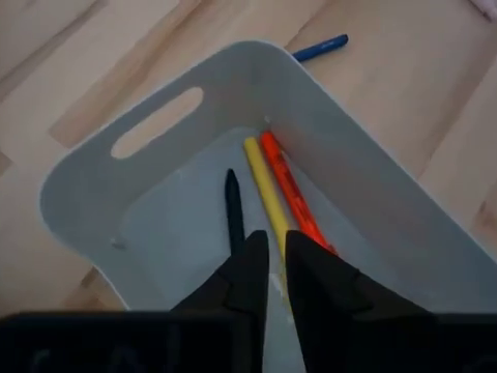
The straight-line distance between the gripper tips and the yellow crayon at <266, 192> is 11.4 cm.
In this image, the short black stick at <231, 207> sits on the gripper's left.
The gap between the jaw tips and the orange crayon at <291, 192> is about 11.5 cm.
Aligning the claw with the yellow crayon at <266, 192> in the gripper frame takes 0.1 cm to the right and 2.2 cm down.
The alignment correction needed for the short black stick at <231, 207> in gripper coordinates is 2.3 cm to the left and 3.2 cm down.
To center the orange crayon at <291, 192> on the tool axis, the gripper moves 1.7 cm to the right and 2.2 cm down.
